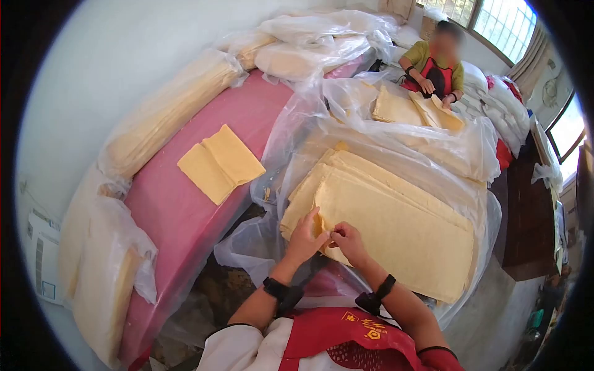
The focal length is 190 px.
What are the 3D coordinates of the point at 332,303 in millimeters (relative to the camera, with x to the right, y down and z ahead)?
(74, 297, 422)

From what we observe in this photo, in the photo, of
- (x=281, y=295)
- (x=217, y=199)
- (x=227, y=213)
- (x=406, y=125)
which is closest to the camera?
(x=281, y=295)

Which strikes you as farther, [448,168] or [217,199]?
[448,168]

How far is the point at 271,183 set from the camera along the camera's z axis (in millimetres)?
693

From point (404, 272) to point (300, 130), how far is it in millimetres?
631

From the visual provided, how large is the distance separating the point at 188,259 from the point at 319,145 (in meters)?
0.64

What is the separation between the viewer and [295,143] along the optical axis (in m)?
0.71

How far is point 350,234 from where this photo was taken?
1.493ft

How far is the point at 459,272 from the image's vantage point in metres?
0.47

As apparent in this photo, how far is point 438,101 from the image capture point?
32.62 inches

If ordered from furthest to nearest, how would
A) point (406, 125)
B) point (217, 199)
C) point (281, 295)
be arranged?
point (406, 125) > point (217, 199) > point (281, 295)

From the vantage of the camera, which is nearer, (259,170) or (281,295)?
(281,295)

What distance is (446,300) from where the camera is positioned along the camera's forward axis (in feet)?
1.45

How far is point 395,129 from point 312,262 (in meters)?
0.61

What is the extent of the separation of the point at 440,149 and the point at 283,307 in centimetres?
90.4

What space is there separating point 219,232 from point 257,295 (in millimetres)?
285

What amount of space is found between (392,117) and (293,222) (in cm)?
68.8

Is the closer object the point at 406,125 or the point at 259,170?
the point at 259,170

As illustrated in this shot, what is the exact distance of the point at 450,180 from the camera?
649 millimetres

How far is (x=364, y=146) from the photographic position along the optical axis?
0.71m

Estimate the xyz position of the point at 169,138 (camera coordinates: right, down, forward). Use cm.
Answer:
(-56.6, -21.3, 63.8)

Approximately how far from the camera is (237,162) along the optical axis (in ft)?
1.85

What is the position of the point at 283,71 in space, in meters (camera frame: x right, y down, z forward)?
(-0.090, -0.521, 0.725)
